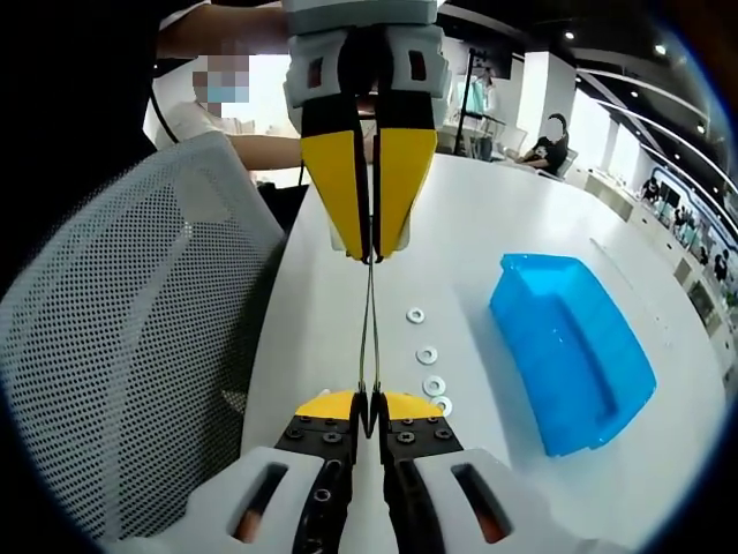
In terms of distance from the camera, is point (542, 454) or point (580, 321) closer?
point (542, 454)

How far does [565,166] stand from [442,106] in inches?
96.01

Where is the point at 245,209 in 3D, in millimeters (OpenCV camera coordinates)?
(-135, -78, 227)

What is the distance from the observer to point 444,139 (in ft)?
7.145

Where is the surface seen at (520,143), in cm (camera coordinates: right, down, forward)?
(204.8, -191.0, 250.2)

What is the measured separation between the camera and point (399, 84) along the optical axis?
0.074 meters

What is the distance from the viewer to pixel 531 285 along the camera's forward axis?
0.200 meters

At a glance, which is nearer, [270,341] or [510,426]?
[510,426]

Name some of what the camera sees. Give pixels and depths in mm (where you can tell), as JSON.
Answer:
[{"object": "tweezers", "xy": [363, 350]}, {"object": "blue container", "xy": [572, 346], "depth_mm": 170}, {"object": "white table", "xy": [484, 230], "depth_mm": 319}]

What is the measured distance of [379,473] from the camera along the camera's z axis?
0.356ft

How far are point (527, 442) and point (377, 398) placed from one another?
11.7 centimetres

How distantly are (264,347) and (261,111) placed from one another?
4.348 m

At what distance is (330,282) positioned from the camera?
225 mm

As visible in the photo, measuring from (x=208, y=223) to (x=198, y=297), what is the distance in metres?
0.070

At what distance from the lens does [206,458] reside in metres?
0.111

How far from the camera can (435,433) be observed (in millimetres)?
69

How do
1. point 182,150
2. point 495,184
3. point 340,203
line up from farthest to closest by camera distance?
point 495,184
point 182,150
point 340,203

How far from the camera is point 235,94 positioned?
257.5 centimetres
